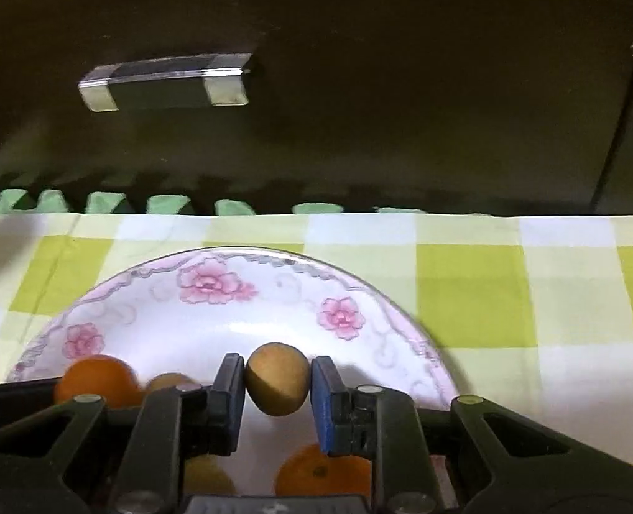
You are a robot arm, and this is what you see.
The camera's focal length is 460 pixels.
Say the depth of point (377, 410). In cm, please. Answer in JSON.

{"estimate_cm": 9.0}

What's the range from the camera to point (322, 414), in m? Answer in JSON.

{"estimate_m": 0.109}

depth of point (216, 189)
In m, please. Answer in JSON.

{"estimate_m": 0.260}

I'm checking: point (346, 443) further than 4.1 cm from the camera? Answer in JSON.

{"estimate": true}

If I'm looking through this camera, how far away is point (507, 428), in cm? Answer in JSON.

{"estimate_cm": 7.9}

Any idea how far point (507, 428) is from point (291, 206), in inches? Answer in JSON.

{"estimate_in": 7.8}

